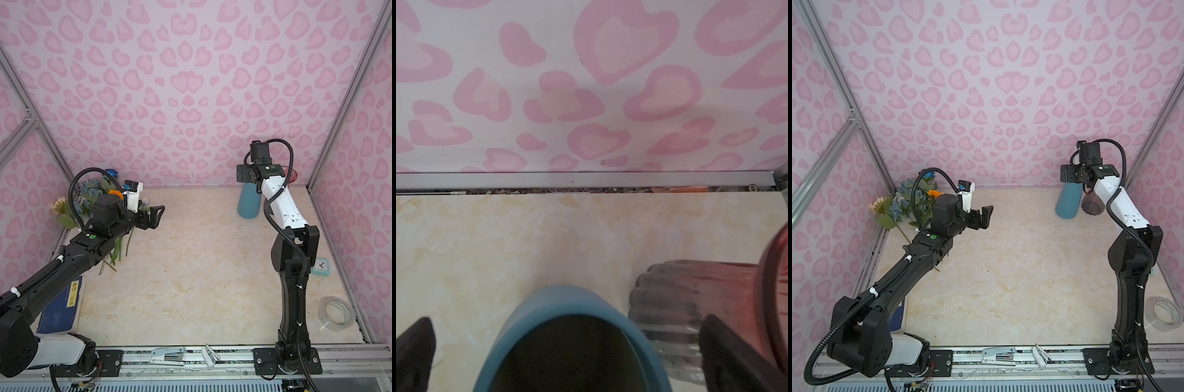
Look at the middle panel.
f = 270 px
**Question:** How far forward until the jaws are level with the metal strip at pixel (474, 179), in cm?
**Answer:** 26.0 cm ahead.

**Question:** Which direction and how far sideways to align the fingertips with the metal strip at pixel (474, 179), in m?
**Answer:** Close to 0.119 m to the left.

